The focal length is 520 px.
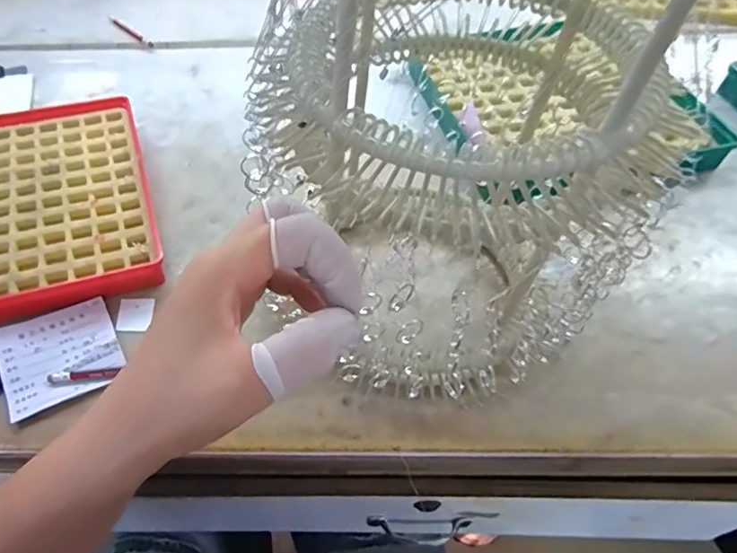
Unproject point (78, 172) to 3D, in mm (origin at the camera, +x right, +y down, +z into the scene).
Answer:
(-302, -108, 508)

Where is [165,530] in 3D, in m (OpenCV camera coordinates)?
(-0.200, 0.250, 0.477)

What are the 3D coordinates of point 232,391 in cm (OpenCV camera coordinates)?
(-4.7, 3.9, 17.0)

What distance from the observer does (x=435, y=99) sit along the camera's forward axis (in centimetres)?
41.8

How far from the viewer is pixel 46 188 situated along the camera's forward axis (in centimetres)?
48.7

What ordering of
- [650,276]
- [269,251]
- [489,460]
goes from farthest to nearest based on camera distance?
1. [650,276]
2. [489,460]
3. [269,251]

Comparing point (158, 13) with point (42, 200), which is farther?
point (158, 13)

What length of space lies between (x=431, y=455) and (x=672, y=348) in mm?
230

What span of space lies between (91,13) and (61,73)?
0.15 metres

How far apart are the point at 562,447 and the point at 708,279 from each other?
9.10 inches

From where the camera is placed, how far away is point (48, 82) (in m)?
0.63

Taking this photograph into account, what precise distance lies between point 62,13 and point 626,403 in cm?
85.5

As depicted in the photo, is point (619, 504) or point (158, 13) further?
point (158, 13)

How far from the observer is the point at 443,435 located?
0.40 m

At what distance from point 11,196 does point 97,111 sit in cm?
15.4

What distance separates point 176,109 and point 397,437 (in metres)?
0.46

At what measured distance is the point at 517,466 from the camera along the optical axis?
0.41m

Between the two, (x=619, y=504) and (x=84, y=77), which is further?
(x=84, y=77)

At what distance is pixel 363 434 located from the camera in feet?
1.31

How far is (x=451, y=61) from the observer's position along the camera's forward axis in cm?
41.0

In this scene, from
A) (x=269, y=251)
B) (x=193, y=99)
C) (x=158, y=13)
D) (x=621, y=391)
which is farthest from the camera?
(x=158, y=13)

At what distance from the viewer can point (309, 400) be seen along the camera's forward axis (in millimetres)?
400

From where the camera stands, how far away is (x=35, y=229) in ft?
1.49
